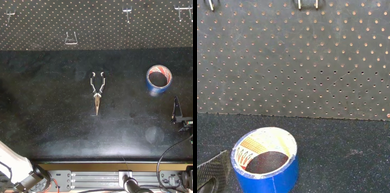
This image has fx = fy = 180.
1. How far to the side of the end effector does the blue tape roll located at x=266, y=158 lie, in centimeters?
7.5 centimetres to the left, roughly.
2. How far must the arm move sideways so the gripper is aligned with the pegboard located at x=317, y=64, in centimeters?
Roughly 0.7 centimetres to the right for the pegboard located at x=317, y=64.
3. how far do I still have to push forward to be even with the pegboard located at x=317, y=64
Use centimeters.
24.5 centimetres from the fingertips.
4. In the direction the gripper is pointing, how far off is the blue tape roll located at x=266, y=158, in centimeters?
13.3 centimetres along the approach axis.
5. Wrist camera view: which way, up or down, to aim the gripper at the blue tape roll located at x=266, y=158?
Nudge it down.
